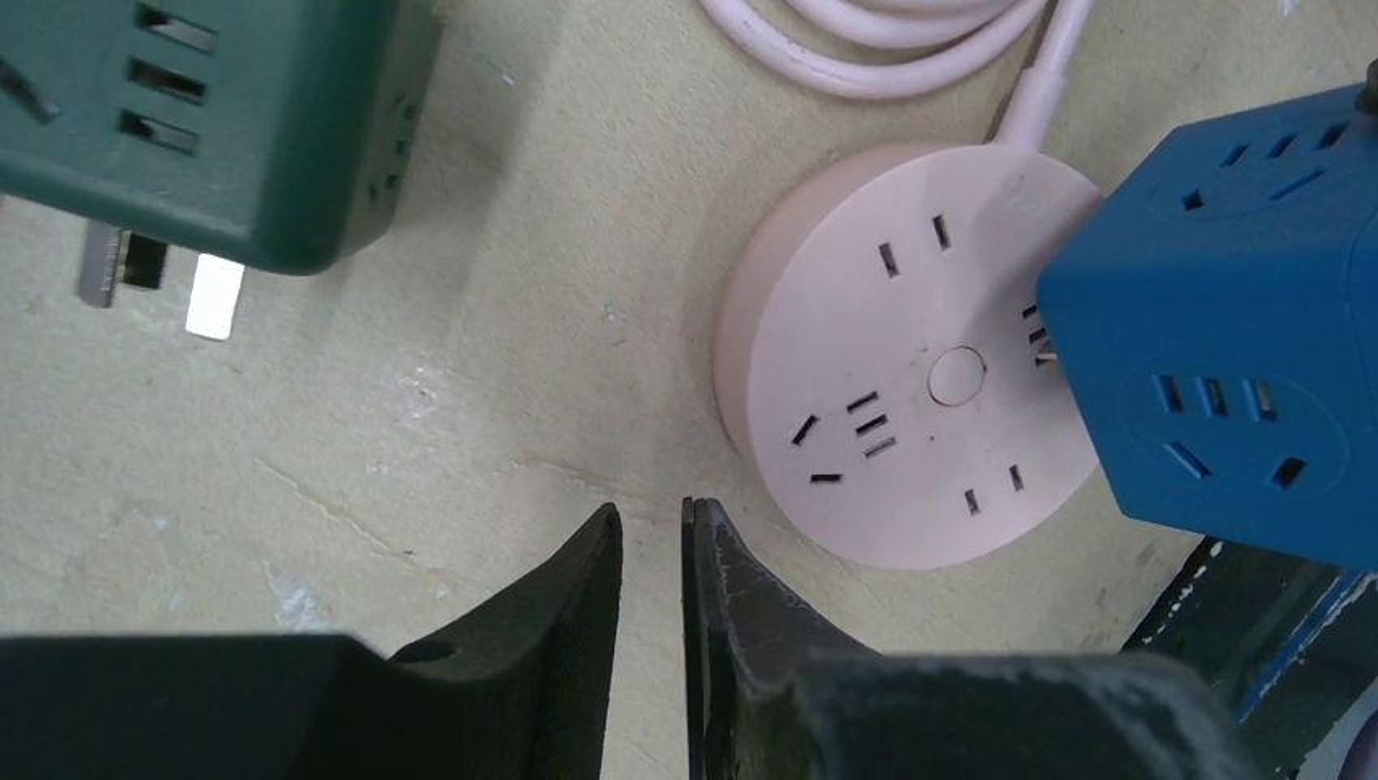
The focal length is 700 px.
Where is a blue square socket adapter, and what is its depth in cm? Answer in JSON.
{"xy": [1208, 291], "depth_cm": 10.2}
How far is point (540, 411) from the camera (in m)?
0.17
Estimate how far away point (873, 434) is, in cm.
15.8
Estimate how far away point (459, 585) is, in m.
0.18
